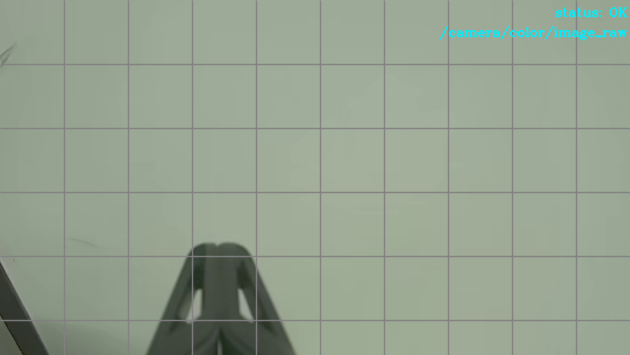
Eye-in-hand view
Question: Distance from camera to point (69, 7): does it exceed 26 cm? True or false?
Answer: true

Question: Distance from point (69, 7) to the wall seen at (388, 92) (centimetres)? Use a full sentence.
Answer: Measured point to point, the wall seen at (388, 92) and point (69, 7) are 33 cm apart.

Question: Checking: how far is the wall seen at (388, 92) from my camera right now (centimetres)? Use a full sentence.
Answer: From the lens, the wall seen at (388, 92) is about 52 cm away.

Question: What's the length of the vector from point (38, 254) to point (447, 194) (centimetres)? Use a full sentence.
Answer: The straight-line distance between point (38, 254) and point (447, 194) is 53 cm.

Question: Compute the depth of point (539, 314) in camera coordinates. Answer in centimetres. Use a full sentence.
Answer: Point (539, 314) sits 68 cm from the camera.

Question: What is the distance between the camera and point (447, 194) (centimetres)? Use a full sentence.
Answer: Point (447, 194) has a depth from the camera of 59 cm.

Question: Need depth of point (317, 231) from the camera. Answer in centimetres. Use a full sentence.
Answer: The depth of point (317, 231) is 61 cm.

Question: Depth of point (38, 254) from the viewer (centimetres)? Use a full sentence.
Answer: Looking through the camera, point (38, 254) is about 62 cm away.

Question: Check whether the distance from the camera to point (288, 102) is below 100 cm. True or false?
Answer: true

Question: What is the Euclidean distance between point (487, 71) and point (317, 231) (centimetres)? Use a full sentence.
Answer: Taking depth into account, point (487, 71) and point (317, 231) are 25 cm apart.

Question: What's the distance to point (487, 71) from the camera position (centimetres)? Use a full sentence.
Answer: Seen from the camera, point (487, 71) lies at a depth of 51 cm.

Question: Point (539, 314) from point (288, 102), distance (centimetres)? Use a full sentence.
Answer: The distance separating point (539, 314) and point (288, 102) is roughly 43 cm.

